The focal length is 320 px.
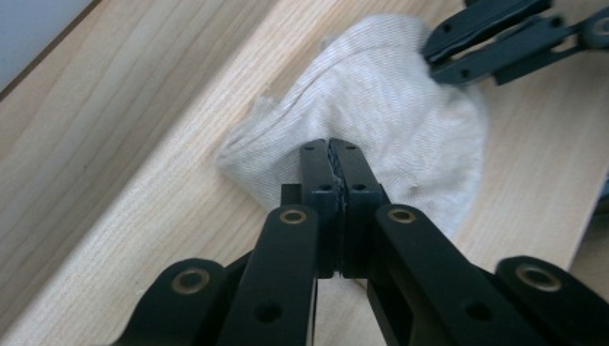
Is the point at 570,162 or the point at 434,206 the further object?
the point at 570,162

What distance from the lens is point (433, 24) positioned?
0.14m

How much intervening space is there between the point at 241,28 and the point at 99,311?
10.8cm

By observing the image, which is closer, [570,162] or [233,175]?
[233,175]

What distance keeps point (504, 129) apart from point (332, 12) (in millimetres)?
94

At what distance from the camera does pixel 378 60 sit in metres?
0.10

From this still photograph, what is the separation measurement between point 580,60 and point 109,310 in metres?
0.23

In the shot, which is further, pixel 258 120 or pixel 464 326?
pixel 258 120

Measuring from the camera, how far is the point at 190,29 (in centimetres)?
11.4

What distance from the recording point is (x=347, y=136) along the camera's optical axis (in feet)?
0.33

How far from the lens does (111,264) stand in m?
0.10

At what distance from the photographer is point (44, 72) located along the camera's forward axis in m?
0.10

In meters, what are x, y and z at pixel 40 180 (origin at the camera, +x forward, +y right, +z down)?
(0.098, -0.082, 0.002)

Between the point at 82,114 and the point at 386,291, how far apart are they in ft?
0.35

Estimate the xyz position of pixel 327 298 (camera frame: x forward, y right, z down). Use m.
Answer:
(0.117, 0.008, 0.046)

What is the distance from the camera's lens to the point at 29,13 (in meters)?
0.08

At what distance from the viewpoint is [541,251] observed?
14.4 centimetres

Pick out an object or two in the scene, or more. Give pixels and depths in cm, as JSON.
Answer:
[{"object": "fabric", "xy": [382, 107], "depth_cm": 9.9}]
